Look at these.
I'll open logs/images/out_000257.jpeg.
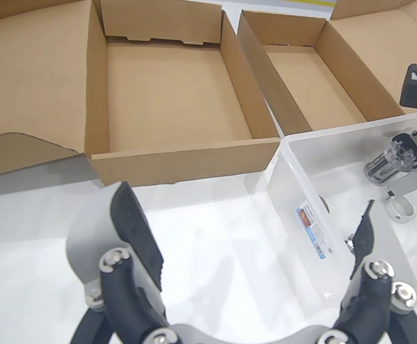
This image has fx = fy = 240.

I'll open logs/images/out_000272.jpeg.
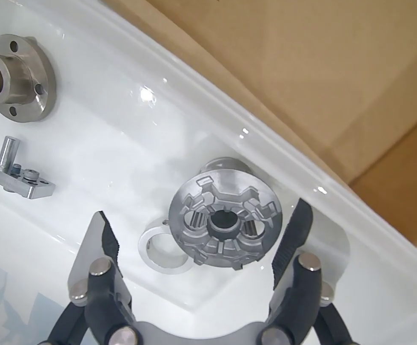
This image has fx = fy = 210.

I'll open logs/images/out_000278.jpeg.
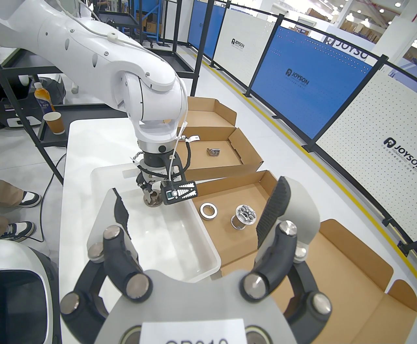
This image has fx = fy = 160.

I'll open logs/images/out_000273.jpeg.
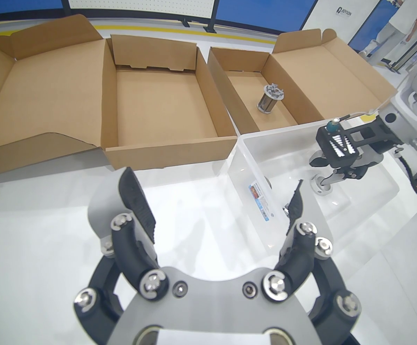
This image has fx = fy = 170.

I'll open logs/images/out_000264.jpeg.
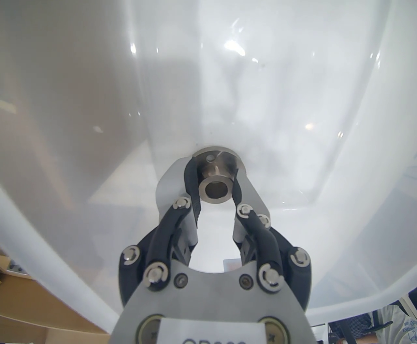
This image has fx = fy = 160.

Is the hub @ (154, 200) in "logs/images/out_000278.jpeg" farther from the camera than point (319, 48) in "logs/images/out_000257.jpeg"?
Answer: no
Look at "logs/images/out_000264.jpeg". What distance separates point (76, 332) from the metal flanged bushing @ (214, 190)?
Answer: 30.1 centimeters
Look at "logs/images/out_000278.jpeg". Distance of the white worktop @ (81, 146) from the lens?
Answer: 45.9 centimeters
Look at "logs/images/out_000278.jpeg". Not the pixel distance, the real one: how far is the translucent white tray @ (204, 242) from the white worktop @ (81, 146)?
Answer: 46.5 centimeters
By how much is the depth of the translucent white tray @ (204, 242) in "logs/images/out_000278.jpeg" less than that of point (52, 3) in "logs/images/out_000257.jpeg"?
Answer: 6.1 centimeters
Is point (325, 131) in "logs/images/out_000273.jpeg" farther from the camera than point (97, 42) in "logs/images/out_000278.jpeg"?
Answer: yes
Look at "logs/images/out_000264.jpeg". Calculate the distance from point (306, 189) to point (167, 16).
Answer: 18.2 centimeters
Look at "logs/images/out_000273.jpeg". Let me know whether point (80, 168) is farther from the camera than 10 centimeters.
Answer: yes
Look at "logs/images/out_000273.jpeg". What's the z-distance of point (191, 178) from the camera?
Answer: 31.0 centimeters
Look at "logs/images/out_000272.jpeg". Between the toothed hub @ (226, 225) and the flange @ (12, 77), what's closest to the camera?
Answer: the toothed hub
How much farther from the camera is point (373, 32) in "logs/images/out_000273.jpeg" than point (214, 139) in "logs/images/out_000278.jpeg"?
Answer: 109.6 centimeters
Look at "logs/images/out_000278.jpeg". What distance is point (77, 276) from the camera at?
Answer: 28.3 centimeters
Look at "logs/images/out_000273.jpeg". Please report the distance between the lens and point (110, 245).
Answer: 8.2 centimeters
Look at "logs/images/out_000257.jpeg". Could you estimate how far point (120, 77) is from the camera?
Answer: 39.8 centimeters
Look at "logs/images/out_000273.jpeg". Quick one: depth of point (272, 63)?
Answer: 49.2 centimeters
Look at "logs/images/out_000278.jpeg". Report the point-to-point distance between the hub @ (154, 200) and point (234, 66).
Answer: 180.7 centimeters
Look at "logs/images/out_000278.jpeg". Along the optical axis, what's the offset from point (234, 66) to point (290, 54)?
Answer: -45.9 centimeters
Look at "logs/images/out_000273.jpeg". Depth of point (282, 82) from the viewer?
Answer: 47.4 centimeters
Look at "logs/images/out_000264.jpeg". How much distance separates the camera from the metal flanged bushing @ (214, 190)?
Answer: 13.4 centimeters
